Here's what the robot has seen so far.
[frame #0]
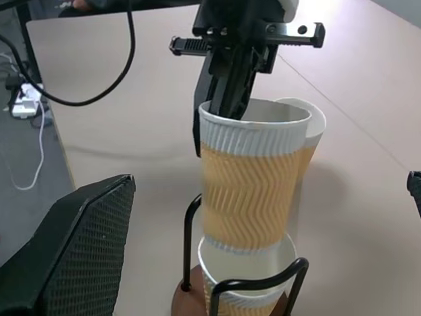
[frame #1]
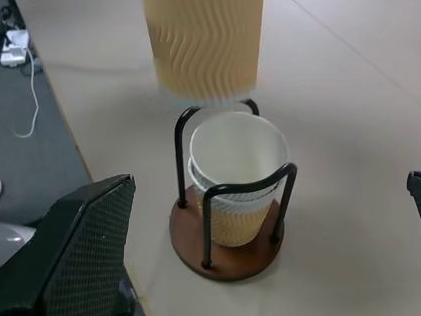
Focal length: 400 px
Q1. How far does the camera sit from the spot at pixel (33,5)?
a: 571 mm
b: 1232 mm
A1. a

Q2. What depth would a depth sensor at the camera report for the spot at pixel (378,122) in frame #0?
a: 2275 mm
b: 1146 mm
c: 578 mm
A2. c

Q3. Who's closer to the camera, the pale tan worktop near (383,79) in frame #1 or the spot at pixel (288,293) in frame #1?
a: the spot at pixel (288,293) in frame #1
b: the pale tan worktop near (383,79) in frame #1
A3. a

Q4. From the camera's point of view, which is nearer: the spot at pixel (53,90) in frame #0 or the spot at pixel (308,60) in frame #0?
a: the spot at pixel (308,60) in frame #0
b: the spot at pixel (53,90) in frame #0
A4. b

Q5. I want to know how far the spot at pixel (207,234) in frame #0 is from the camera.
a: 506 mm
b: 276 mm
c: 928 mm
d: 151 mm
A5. b

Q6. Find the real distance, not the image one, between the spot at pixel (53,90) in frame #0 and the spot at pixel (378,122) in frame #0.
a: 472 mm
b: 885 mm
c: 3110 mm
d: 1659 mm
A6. a

